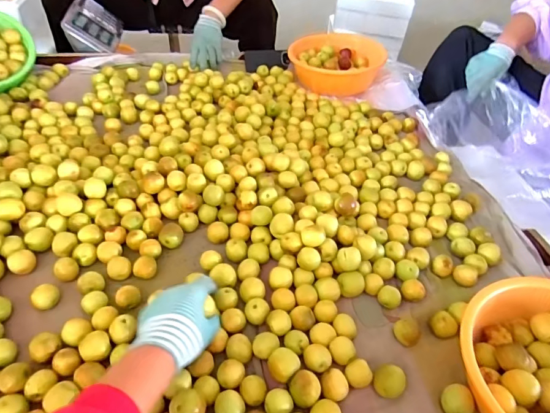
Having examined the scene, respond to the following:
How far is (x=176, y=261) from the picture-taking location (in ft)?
2.176

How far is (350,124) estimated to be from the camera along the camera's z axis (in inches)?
36.95

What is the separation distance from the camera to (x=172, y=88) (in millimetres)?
1062

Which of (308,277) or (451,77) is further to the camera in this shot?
(451,77)

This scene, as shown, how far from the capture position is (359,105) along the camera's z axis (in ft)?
3.323

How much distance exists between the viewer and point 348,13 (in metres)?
1.816

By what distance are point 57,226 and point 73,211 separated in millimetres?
35

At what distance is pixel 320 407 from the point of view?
478mm

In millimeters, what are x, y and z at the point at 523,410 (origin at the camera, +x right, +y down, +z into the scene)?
(307, 251, 484)

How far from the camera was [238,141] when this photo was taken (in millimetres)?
842

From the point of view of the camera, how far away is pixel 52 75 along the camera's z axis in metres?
1.028

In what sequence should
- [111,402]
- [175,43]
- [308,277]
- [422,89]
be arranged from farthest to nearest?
[175,43] → [422,89] → [308,277] → [111,402]

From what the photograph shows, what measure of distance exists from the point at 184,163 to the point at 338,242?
1.104 feet

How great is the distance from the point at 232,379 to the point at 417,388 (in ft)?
0.790

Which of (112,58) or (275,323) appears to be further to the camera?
(112,58)

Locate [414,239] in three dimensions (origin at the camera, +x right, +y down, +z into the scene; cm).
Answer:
(25.0, 6.0, 70.3)

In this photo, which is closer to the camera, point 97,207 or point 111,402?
point 111,402

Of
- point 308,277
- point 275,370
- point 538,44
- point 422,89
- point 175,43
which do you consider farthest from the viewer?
point 175,43

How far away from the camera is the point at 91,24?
1121mm

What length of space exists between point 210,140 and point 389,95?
0.537 meters

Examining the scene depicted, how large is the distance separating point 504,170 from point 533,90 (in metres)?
0.245

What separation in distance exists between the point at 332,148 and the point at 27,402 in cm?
69.1

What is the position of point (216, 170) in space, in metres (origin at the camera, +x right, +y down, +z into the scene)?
(-0.113, -0.068, 0.747)
